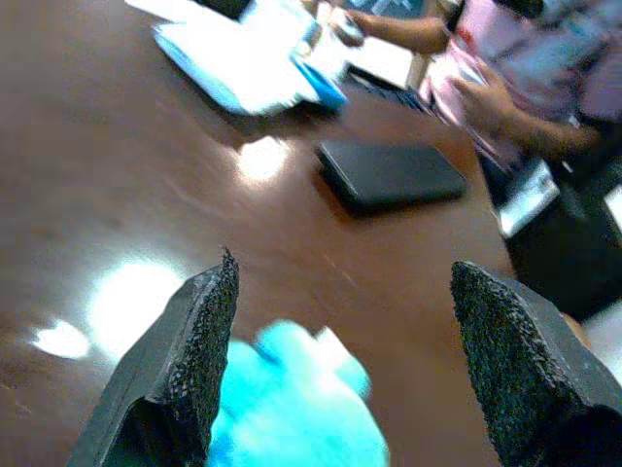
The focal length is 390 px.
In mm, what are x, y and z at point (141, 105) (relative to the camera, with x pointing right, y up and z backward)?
(-143, 107, -332)

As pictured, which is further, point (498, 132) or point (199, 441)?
point (498, 132)

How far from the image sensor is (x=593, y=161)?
730 millimetres

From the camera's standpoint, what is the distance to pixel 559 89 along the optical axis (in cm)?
75.0

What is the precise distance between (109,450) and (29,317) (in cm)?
16.0

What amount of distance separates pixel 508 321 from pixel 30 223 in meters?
0.236

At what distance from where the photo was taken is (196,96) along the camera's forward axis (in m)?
0.368

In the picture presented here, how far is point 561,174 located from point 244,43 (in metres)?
0.683

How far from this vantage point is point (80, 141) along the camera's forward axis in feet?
0.907

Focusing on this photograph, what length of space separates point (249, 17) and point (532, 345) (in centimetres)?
43.3

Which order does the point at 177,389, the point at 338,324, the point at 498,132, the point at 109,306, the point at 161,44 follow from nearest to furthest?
1. the point at 177,389
2. the point at 109,306
3. the point at 338,324
4. the point at 161,44
5. the point at 498,132

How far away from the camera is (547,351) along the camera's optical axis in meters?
0.072

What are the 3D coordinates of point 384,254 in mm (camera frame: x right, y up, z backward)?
(56, -17, -297)

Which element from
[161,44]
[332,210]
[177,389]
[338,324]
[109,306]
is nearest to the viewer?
[177,389]

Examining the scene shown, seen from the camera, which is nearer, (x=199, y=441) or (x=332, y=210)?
(x=199, y=441)

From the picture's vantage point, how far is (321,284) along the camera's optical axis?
0.257 m

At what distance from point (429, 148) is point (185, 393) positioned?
0.397m

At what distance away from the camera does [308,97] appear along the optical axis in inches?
15.16

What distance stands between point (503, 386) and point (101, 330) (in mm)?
176

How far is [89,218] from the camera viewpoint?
0.755ft

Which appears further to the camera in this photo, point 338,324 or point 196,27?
point 196,27

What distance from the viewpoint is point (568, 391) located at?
0.214 feet

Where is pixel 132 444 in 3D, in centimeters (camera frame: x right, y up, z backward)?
(-2.8, -3.4, -6.3)
